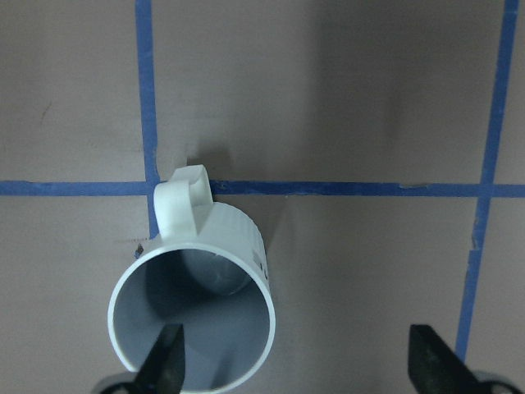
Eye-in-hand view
How far forward until the jaws are level with the grey cup at (196, 311)? Give it in cm.
10 centimeters
Tell me which way, left or right, the TCP should go for the grey cup at (196, 311).
left
